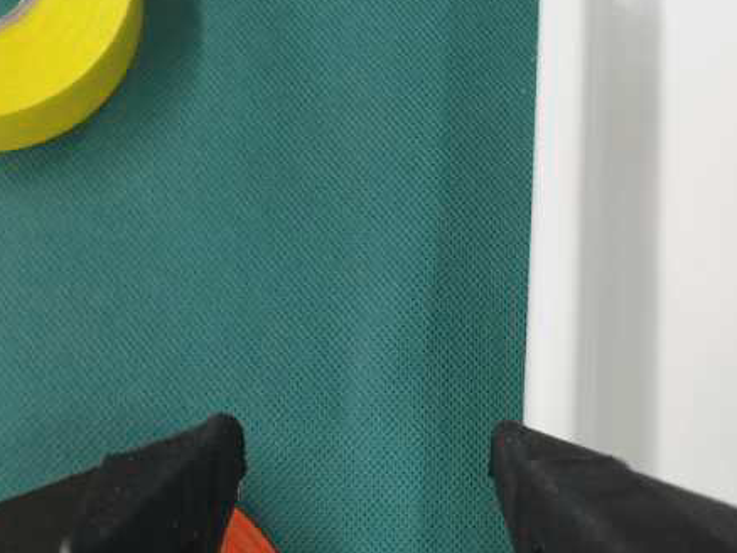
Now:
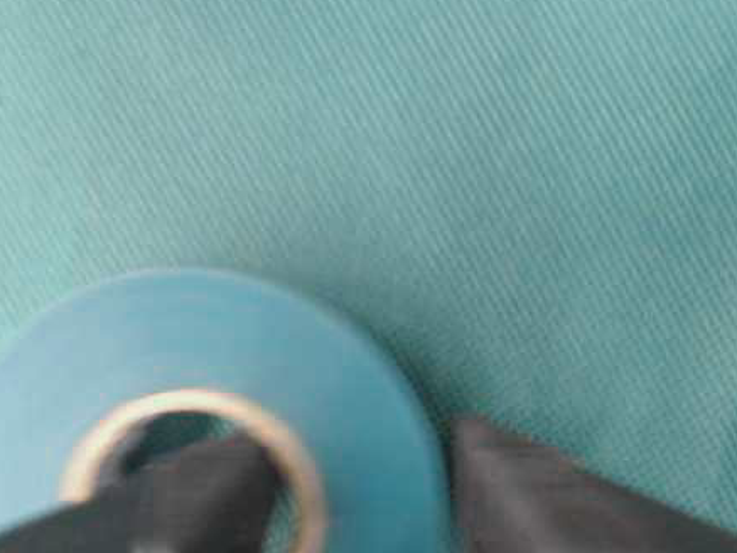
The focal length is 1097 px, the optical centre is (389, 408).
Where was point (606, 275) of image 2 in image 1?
out of view
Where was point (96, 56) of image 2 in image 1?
out of view
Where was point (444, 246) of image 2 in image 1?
out of view
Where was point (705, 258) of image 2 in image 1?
out of view
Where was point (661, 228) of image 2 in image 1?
out of view
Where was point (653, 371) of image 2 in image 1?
out of view
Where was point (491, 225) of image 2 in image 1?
out of view
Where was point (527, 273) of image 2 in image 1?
out of view
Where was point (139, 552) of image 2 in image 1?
on the gripper
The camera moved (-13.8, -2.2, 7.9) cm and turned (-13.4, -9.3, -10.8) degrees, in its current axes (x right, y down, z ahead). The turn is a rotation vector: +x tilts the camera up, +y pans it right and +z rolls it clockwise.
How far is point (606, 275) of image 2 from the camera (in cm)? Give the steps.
In image 1: out of view, so can't triangulate
Depth by eye ≈ 17.1 cm
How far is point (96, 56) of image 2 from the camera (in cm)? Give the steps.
In image 1: out of view, so can't triangulate
Depth by eye ≈ 17.0 cm
